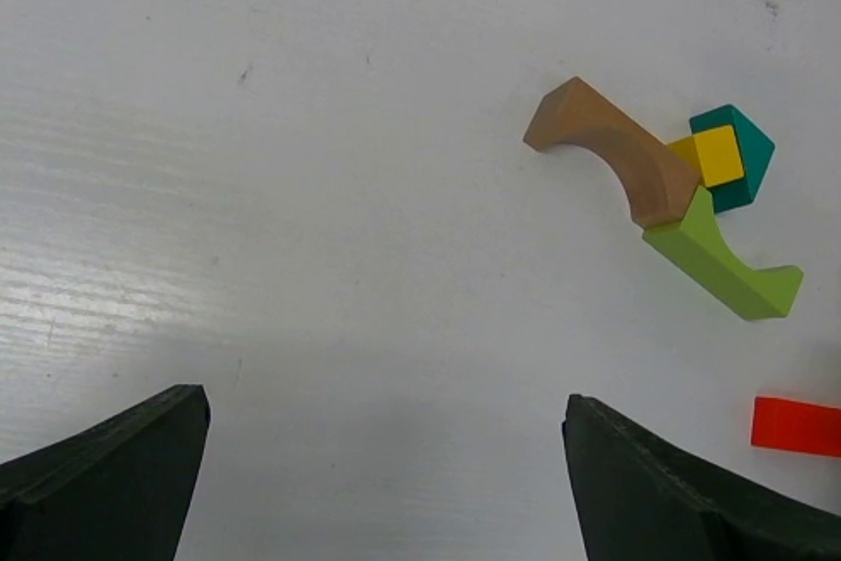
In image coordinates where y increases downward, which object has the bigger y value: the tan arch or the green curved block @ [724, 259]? the green curved block
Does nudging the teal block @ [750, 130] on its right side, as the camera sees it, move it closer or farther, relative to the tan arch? closer
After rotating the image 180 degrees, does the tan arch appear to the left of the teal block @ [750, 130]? no
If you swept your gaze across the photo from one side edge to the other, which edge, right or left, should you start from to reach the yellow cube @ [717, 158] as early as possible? right
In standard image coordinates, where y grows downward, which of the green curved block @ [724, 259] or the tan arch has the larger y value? the green curved block
